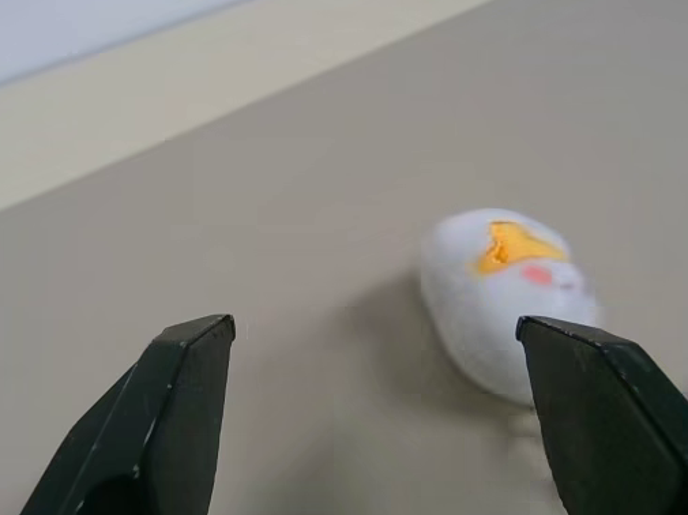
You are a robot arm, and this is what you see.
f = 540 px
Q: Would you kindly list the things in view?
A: A rounded white plush toy with orange and pink details, a plain greyish surface with a paler strip beyond it, and the gripper's two dark jaws are in view.
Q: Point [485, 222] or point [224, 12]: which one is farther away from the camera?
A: point [224, 12]
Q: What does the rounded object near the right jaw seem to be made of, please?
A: Soft, plush fabric
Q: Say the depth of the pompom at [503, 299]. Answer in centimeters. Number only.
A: 15.7
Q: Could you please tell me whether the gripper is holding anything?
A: No, the gripper's jaws are open and don't appear to be holding anything.
